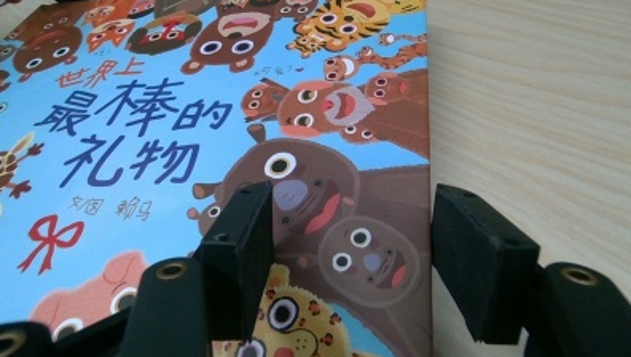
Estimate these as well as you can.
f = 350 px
Looking through the camera, the spot at pixel x=359, y=233 is about 0.09 m away.
Seen from the camera, the spot at pixel x=442, y=333 lies at a depth of 0.12 m.
The segment joining the spot at pixel x=456, y=317 and the spot at pixel x=203, y=223 has a length of 0.09 m.
distance from the spot at pixel x=359, y=233 to the spot at pixel x=402, y=343 is roughly 0.03 m
From the look of it, the spot at pixel x=203, y=223 is 0.10 m from the camera.
Straight-line distance, the spot at pixel x=442, y=333 to the spot at pixel x=227, y=298: 0.08 m.
In this photo, of the spot at pixel x=402, y=343 and the spot at pixel x=456, y=317, the one closer to the camera is the spot at pixel x=402, y=343.
